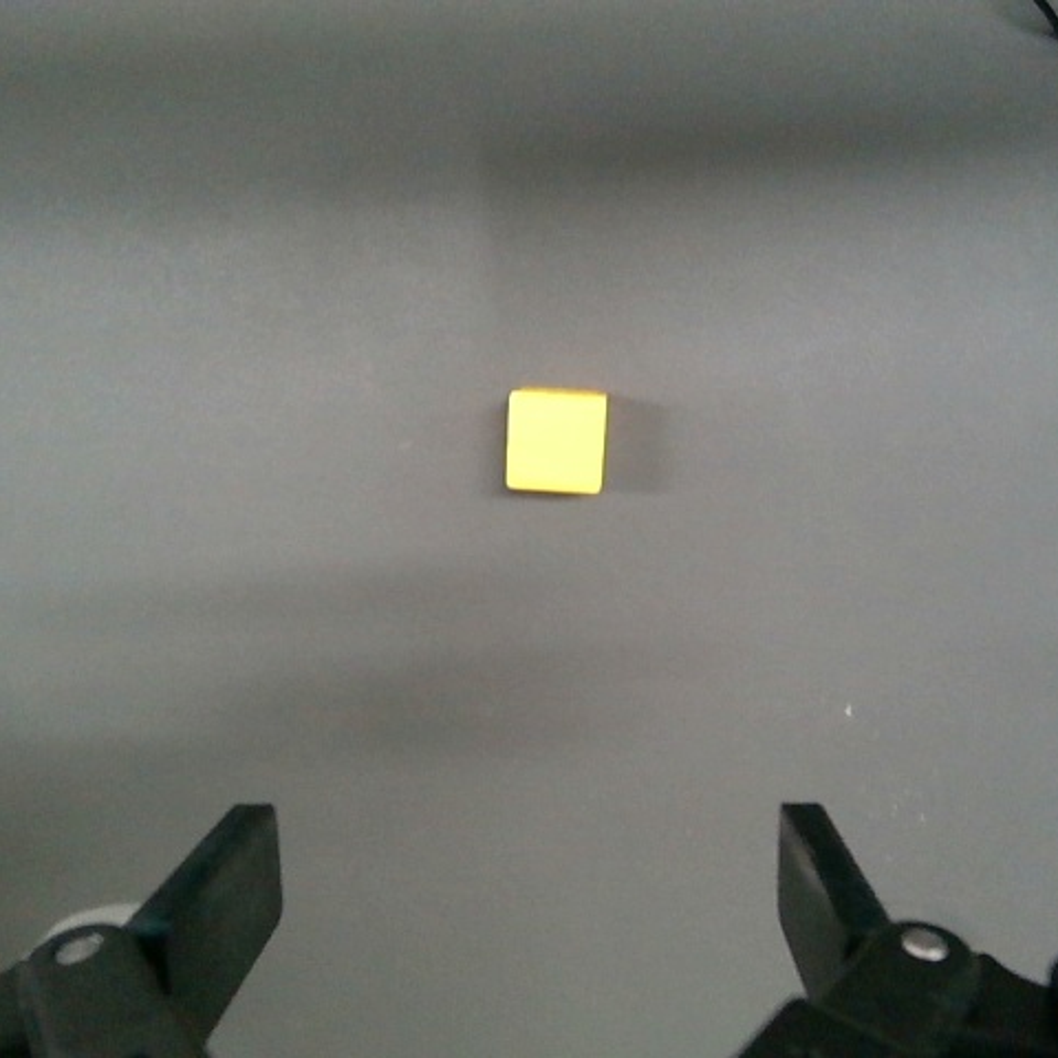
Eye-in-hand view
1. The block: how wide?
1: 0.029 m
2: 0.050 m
2: 0.050 m
